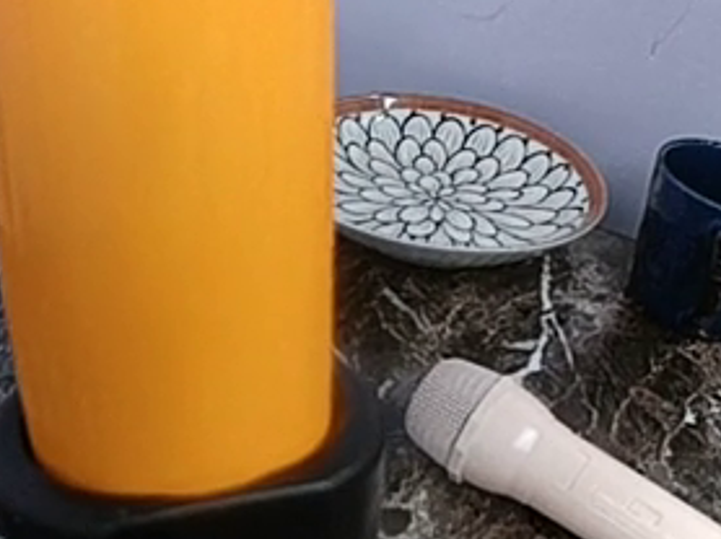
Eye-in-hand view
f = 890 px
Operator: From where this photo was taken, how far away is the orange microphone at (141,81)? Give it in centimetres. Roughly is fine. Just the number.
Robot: 7
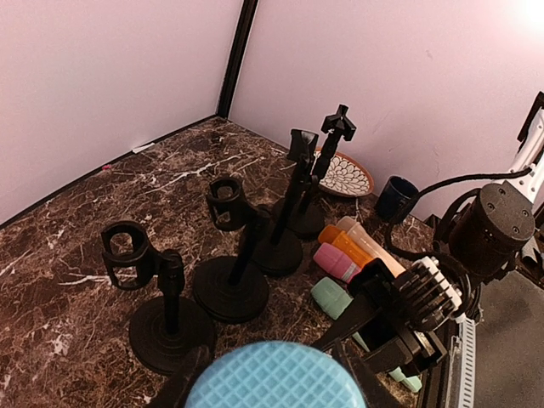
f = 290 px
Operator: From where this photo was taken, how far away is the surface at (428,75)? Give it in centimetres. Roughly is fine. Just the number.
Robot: 59
